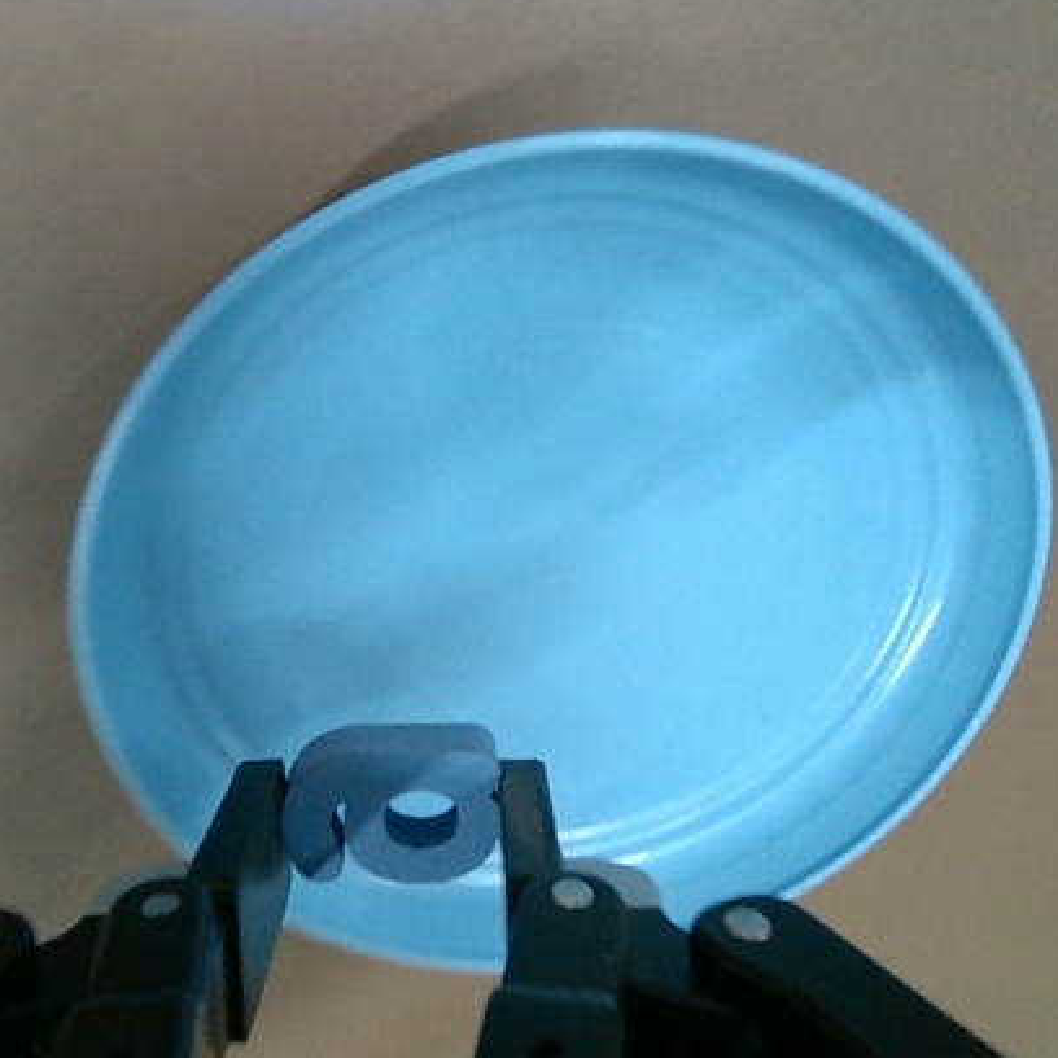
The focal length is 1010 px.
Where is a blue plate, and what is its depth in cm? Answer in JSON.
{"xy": [662, 468], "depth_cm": 21.3}
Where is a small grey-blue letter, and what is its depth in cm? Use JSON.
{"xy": [400, 812], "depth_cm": 14.8}
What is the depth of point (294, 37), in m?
0.175
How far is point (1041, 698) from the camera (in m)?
0.257
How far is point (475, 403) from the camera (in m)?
0.203
